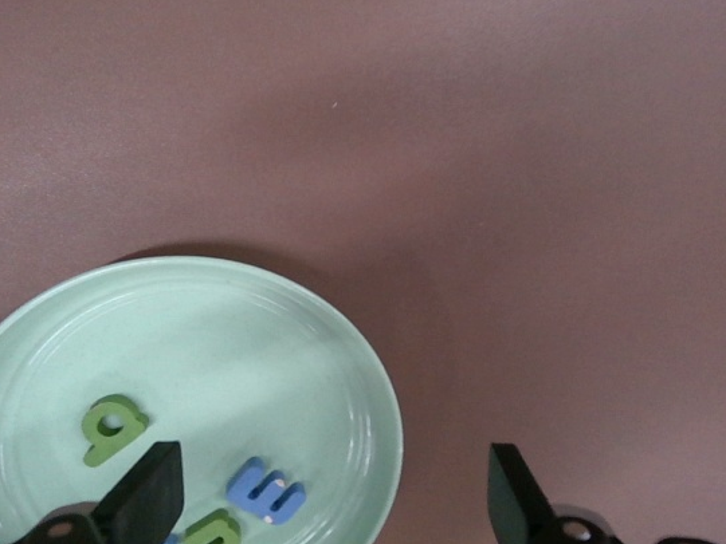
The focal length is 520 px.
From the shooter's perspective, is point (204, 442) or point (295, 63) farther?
point (204, 442)

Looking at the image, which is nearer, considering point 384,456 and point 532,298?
point 384,456

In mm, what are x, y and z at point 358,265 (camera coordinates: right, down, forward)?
(-2, -3, 257)

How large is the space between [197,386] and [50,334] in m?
0.068

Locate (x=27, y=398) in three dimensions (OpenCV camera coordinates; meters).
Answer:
(-0.151, 0.057, 0.233)

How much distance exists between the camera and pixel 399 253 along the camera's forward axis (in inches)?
10.22

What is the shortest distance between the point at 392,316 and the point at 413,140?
88mm

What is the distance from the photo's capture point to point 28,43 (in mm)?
210

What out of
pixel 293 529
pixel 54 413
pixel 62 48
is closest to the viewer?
pixel 62 48

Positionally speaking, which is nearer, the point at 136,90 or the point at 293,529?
the point at 136,90

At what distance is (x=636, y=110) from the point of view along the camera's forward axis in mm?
268

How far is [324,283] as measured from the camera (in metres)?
0.255

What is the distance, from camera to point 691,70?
27.0 cm

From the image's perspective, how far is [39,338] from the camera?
0.736 ft

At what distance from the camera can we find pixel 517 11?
245 mm

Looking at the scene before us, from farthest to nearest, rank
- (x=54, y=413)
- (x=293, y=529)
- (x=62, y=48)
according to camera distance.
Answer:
(x=293, y=529)
(x=54, y=413)
(x=62, y=48)

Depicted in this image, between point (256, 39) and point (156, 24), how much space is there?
41mm

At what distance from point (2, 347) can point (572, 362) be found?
28.1cm

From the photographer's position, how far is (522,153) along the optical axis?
26.1 cm

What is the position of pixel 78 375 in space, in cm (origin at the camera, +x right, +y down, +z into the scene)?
(-13.0, 4.8, 23.7)

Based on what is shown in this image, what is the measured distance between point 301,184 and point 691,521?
1.115ft

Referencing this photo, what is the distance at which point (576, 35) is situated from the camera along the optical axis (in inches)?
9.98

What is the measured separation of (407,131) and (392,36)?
4.3 cm
